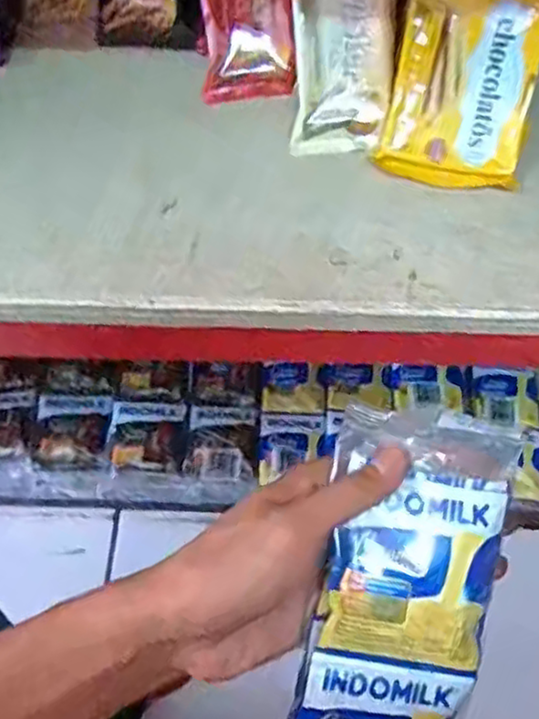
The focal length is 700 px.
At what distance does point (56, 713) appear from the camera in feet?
0.996

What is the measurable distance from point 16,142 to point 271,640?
399 mm

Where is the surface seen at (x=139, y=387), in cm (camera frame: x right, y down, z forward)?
(-14.0, 3.0, 76.8)

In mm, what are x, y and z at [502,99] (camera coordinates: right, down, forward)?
(153, -171, 454)

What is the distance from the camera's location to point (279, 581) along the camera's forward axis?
0.966 ft

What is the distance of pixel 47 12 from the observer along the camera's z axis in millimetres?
538

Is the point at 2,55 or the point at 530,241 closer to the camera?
the point at 530,241

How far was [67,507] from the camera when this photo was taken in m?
0.882

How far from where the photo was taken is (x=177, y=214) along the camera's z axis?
1.572 feet

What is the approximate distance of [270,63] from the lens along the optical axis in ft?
1.683

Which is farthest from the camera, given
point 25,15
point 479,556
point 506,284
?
point 25,15

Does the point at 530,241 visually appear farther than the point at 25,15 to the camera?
No

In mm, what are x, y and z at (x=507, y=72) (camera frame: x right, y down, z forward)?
(156, -187, 450)

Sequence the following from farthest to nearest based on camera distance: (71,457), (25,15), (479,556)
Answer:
(71,457) → (25,15) → (479,556)

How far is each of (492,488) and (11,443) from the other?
0.565 metres

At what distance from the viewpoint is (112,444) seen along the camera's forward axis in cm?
75.8

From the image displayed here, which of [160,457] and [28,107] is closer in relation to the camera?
[28,107]

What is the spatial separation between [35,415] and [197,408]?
172 mm

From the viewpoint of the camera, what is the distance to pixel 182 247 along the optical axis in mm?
465

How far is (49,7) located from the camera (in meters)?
0.536

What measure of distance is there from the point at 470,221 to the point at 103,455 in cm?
46.2

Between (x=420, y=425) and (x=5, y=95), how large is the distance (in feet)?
1.359

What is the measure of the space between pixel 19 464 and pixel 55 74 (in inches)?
15.79
